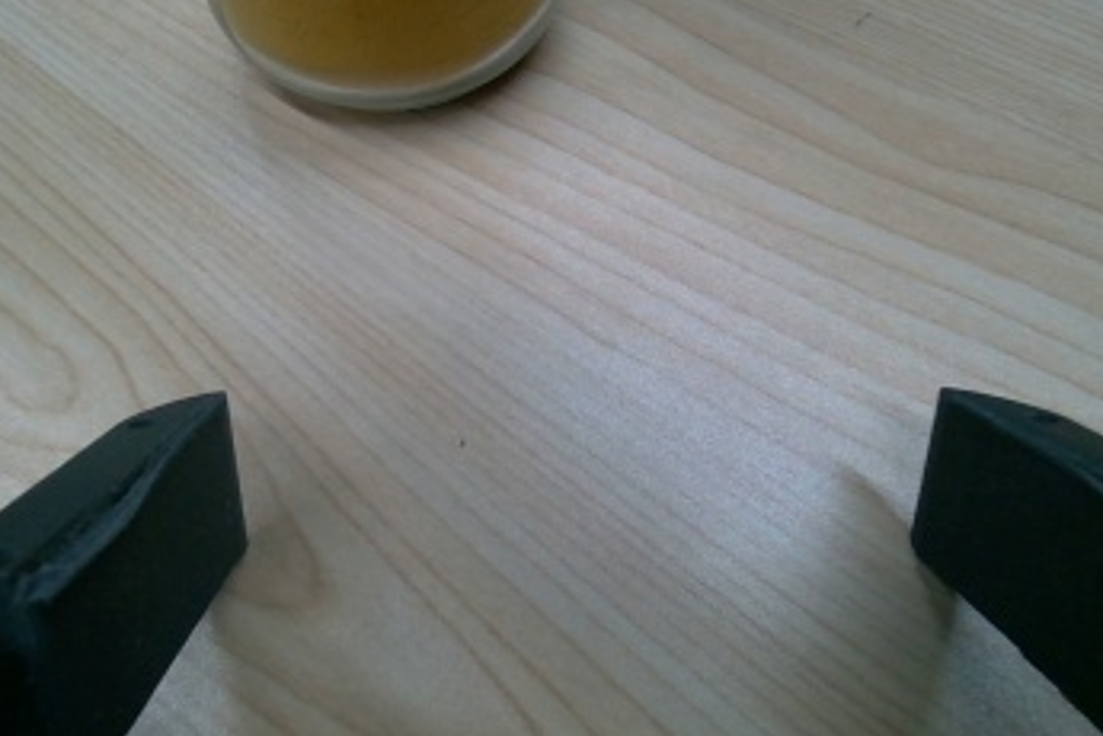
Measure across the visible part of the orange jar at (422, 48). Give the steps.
Physical span ≈ 4.9 cm
Endpoints: (238, 48), (529, 48)
Span in the image = 529 - 238 = 291 px
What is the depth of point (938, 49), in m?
0.130
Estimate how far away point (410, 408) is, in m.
0.100
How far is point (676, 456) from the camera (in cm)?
9.7
